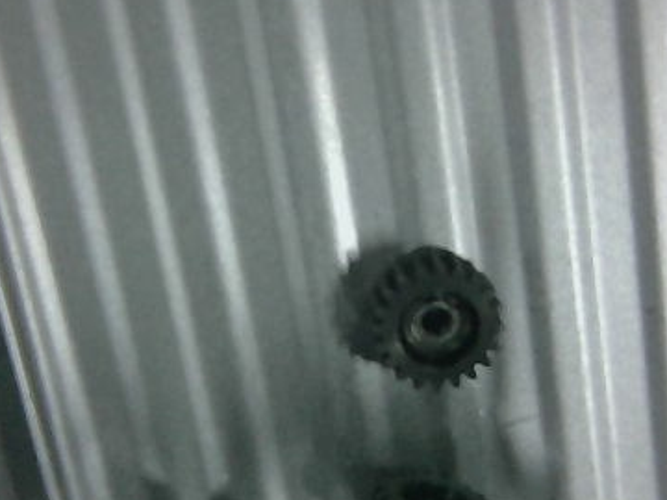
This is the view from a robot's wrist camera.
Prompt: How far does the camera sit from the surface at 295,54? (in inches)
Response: 5.5 in

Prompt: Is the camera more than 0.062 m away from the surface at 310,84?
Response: Yes

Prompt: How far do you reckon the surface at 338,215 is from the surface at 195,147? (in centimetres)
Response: 2.6 cm

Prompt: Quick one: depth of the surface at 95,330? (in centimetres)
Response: 14.6 cm

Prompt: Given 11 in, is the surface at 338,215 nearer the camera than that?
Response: Yes

